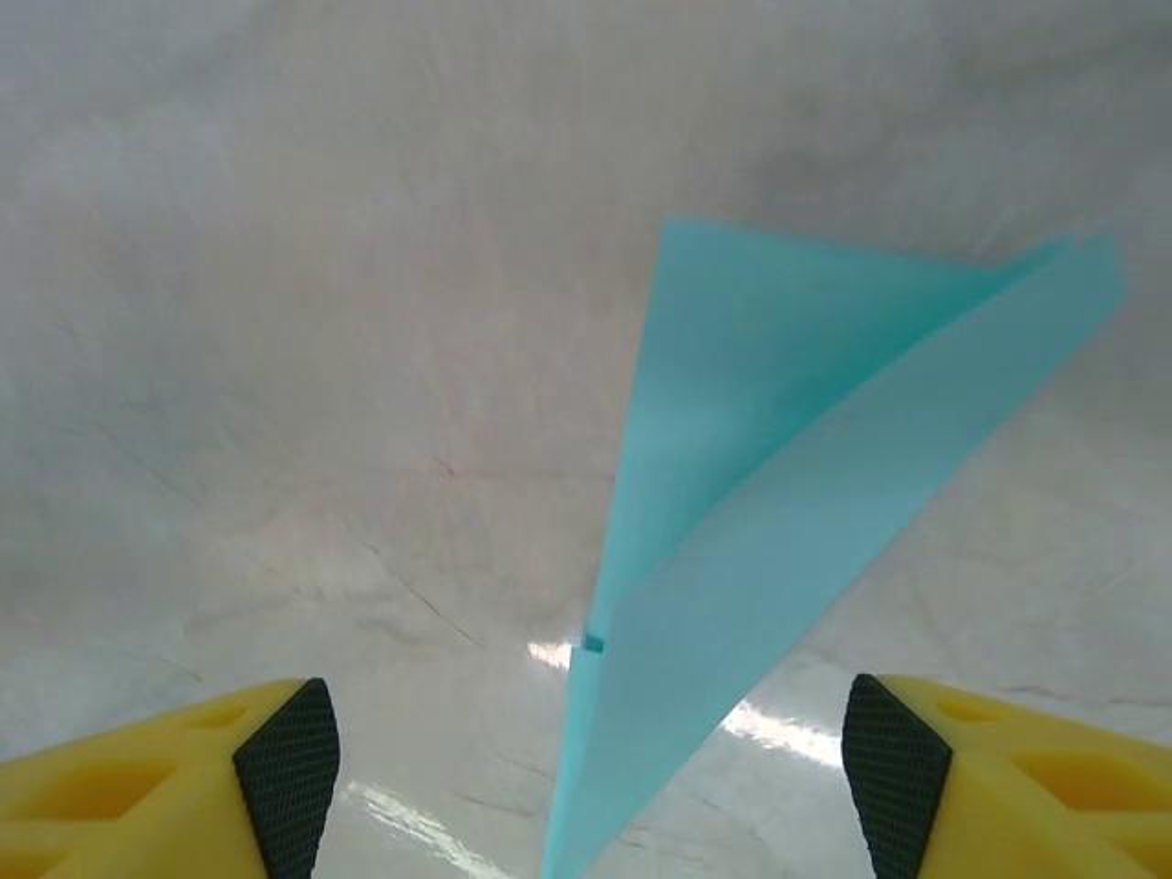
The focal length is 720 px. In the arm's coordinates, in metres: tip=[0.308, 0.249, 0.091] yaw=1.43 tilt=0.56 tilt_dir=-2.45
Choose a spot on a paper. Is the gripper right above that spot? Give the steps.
Paper: pixel (819, 383)
Where the gripper would land: (740, 556)
Gap right in the picture ≈ 0.016 m
Gap up in the picture ≈ 0.041 m
Picture right, in the arm's axes = (cos(yaw), sin(yaw)) = (cos(1.43), sin(1.43)) = (0.140, 0.990)
Picture up, in the arm's axes = (-sin(yaw), cos(yaw)) = (-0.990, 0.140)
Move = gap right * picture right + gap up * picture up = 0.016 * (0.140, 0.990) + 0.041 * (-0.990, 0.140) = (-0.038, 0.022) m
Goal = tip + move = (0.308, 0.249) + (-0.038, 0.022) = (0.270, 0.271) m
Distance to move = sqrt((-0.038)^2 + 0.022^2) = 0.044 m
Lined up (within 0.02 m)? 0.044 >= 0.02, so no
